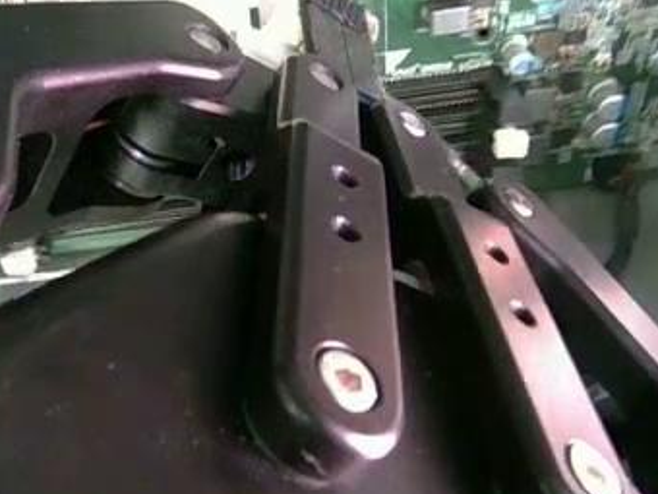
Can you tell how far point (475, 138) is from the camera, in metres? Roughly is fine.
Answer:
0.22 m
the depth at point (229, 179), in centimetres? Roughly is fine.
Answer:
11 cm
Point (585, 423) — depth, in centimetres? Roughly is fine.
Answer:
8 cm
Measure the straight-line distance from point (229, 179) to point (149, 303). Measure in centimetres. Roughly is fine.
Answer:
5 cm
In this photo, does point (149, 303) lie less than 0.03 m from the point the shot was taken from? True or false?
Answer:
false
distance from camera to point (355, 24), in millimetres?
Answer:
140 mm
